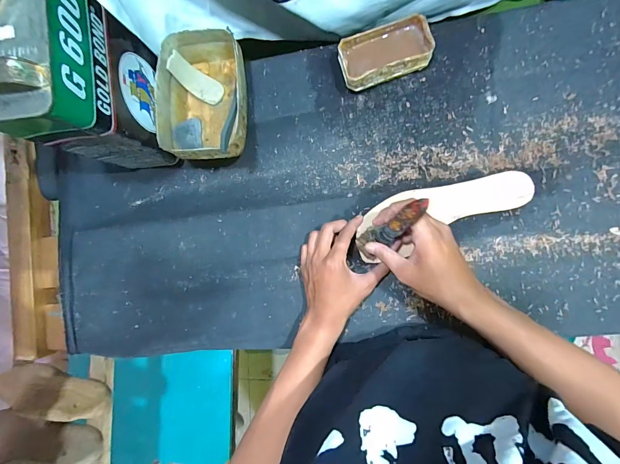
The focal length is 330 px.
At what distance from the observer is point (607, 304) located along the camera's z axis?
43.5 centimetres

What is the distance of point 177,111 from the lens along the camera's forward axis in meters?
0.518

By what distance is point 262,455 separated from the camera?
360mm

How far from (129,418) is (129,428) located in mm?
26

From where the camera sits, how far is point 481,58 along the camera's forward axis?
1.554ft

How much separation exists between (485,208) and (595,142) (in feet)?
0.620

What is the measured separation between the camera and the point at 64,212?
571mm

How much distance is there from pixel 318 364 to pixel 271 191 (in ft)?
0.905

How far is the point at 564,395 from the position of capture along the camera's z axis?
30.6 cm

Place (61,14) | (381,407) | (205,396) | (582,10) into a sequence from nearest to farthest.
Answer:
(381,407), (61,14), (582,10), (205,396)

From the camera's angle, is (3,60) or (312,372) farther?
(312,372)

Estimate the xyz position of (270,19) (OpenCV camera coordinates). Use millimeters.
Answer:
(-84, -449, 693)

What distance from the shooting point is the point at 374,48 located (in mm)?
486

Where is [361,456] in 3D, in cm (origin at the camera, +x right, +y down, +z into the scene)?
(3.7, 15.9, 23.2)

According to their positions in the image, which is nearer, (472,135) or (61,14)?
(61,14)

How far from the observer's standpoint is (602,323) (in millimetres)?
435

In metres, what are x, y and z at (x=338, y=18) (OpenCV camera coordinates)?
(0.055, -0.409, 0.628)

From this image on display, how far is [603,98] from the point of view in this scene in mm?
473

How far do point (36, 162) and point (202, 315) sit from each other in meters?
0.406

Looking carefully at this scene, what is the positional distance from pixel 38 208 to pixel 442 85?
2.316ft

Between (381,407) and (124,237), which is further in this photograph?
(124,237)

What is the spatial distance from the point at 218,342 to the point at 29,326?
33.6cm

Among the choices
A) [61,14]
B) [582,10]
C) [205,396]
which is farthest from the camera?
[205,396]
